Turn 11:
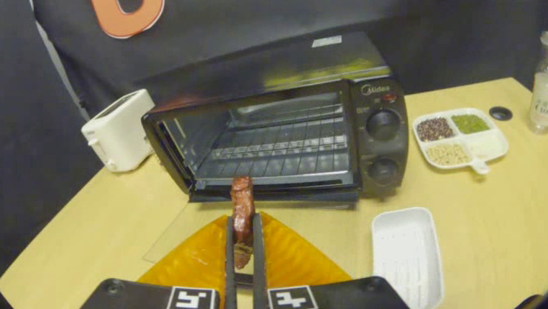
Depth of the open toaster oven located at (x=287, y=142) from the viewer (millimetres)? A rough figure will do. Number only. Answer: 463
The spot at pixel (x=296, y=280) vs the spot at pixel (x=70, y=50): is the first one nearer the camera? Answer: yep
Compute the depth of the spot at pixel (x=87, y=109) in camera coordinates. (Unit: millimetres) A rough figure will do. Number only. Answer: 816
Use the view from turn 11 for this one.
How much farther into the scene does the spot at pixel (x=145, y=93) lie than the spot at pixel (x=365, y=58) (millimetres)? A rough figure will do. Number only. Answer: 353
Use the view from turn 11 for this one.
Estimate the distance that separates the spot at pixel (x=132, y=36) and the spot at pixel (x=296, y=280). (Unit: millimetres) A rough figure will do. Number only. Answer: 826
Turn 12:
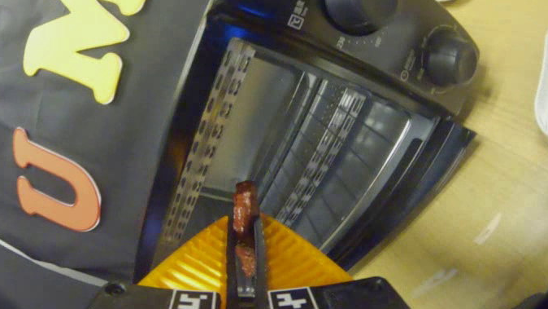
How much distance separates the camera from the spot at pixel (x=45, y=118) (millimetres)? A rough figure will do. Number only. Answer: 434
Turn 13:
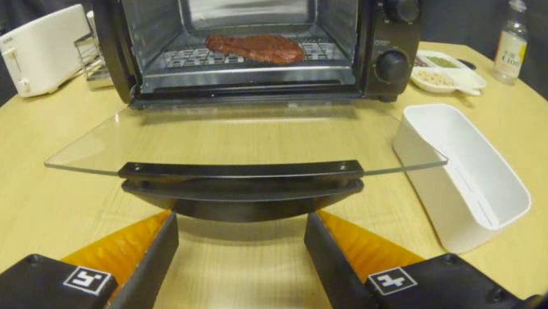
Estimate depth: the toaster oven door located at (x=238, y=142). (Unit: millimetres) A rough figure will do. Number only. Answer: 255
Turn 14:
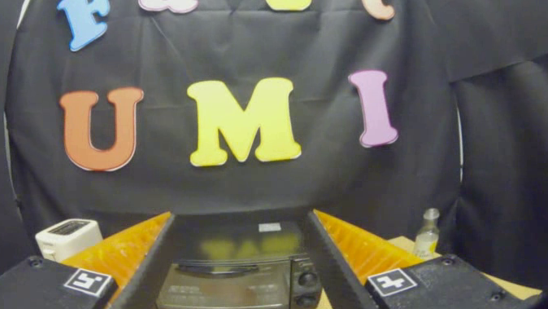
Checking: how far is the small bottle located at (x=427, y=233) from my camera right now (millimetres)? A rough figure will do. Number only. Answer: 578
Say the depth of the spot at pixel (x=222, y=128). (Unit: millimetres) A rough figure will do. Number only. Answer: 813
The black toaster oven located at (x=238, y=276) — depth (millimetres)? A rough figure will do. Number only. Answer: 421
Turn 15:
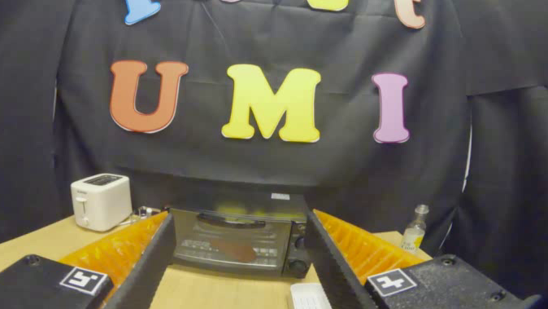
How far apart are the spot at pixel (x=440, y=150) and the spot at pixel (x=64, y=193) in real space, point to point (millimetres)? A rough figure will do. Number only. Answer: 1647
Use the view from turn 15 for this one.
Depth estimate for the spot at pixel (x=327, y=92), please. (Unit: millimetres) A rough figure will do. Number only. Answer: 953
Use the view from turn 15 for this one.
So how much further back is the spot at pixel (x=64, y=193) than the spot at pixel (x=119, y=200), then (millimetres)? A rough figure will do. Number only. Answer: 126
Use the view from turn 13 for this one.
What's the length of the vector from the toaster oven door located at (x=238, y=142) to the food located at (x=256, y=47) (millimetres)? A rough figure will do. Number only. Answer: 131
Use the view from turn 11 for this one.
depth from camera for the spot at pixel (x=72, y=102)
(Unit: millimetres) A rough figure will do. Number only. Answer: 768
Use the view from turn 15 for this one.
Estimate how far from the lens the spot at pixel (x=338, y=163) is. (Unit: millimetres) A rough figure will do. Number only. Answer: 951
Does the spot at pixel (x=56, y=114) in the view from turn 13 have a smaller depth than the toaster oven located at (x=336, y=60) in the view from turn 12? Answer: nope
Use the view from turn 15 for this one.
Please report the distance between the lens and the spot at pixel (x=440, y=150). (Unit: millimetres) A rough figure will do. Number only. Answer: 986
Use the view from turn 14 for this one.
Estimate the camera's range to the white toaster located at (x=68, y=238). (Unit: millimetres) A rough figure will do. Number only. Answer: 485
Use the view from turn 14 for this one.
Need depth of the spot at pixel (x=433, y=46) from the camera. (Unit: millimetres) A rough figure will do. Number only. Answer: 929
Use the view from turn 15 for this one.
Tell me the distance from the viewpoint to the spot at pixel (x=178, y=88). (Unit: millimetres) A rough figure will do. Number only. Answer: 893
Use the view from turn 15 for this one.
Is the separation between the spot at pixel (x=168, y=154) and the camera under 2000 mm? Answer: yep
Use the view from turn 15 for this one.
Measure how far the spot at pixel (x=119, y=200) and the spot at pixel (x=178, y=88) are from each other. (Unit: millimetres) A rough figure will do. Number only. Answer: 507
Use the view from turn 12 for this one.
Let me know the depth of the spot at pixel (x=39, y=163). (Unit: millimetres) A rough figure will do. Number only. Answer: 464
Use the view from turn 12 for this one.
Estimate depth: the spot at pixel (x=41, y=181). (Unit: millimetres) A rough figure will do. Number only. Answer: 481
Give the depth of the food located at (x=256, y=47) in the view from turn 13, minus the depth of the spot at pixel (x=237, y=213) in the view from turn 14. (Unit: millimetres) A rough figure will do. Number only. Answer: -520
